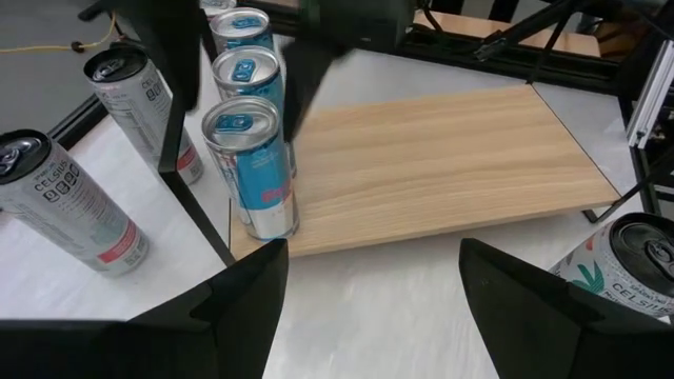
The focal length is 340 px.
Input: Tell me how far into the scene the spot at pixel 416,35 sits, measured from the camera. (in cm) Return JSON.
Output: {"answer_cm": 59.5}
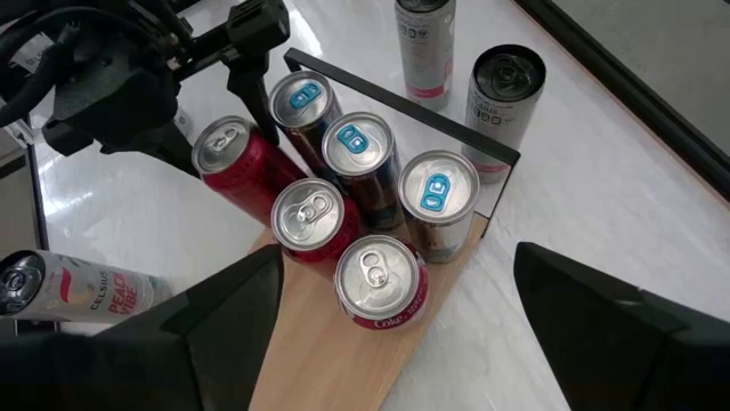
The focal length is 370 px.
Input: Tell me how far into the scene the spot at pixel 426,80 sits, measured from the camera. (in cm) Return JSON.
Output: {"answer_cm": 40.9}
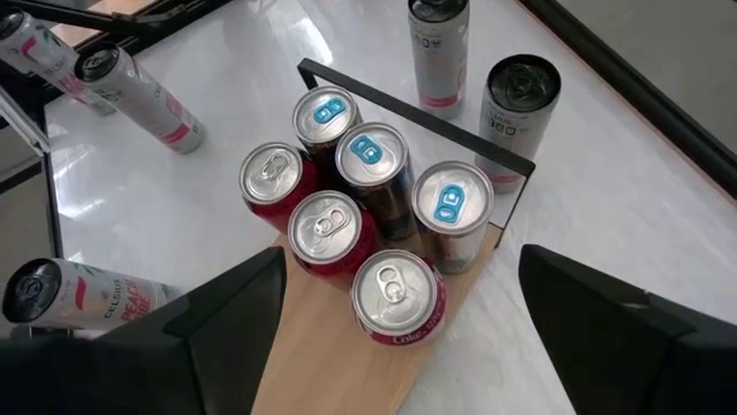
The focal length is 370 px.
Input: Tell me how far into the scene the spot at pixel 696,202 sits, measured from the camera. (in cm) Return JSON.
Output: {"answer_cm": 37.5}
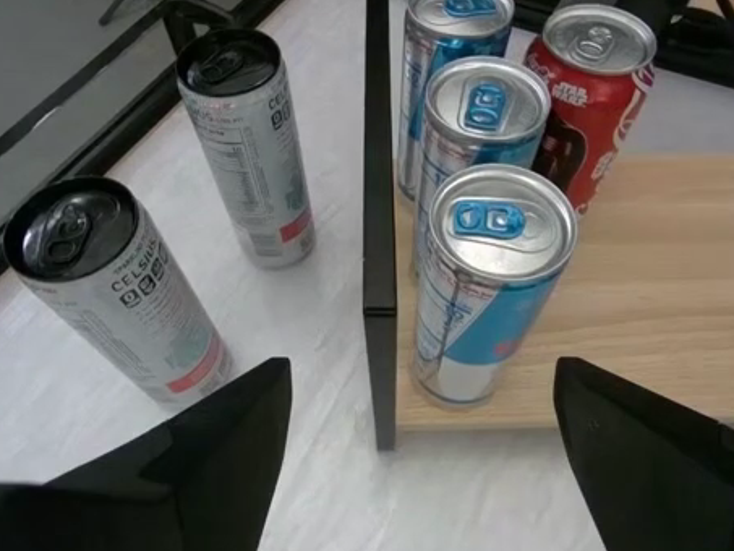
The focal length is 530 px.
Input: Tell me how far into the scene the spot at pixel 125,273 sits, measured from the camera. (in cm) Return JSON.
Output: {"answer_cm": 21.4}
